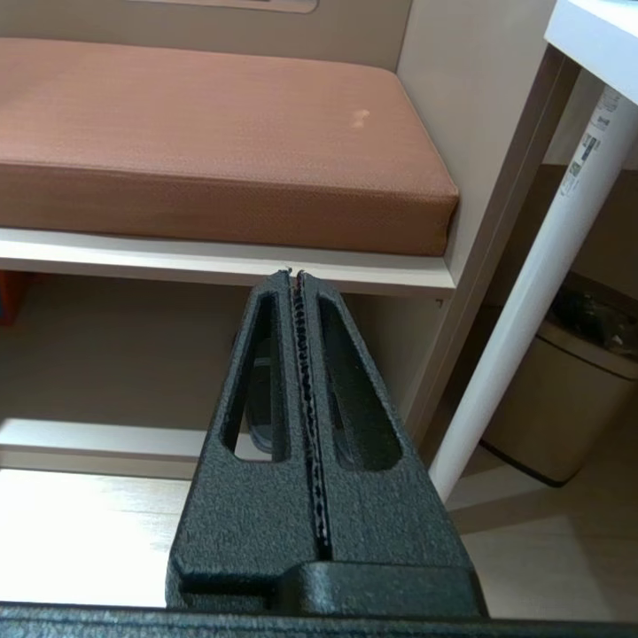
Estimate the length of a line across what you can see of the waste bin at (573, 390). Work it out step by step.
Real span ≈ 32.3 cm
Edge pixels: (529, 473), (624, 295)
Span in pixels = sqrt((624 - 529)^2 + (473 - 295)^2) = 202 px
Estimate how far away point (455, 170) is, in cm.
66.6
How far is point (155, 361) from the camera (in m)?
1.02
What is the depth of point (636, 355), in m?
0.76
